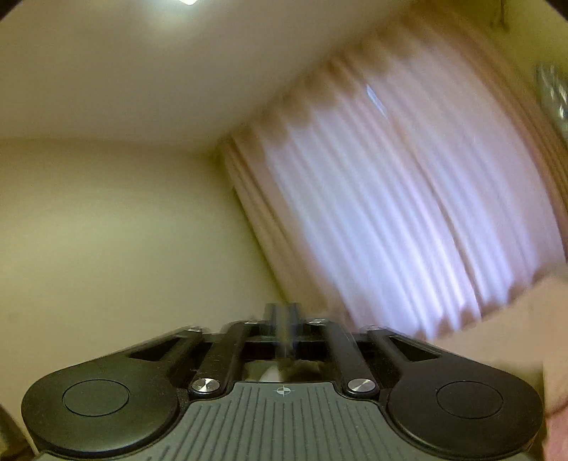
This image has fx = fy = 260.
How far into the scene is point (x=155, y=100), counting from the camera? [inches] Looks like 47.5 in.
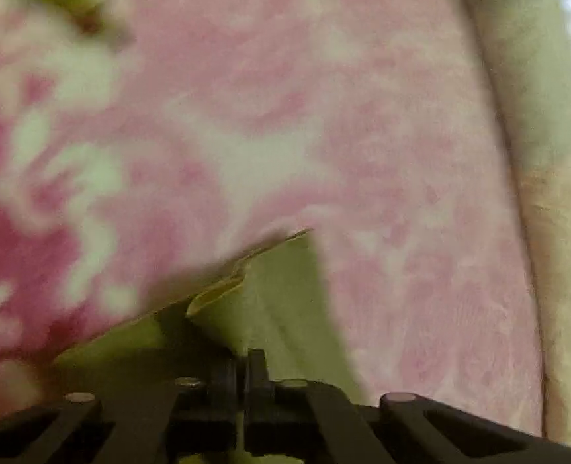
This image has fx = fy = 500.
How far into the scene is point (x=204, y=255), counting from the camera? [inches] Looks like 7.3 in.
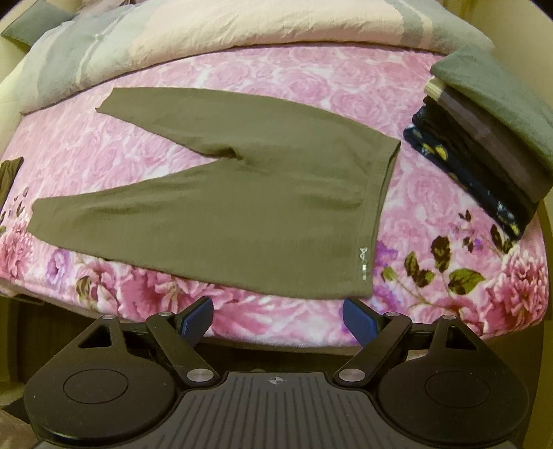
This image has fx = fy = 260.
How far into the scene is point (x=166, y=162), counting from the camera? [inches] Looks like 18.2 in.
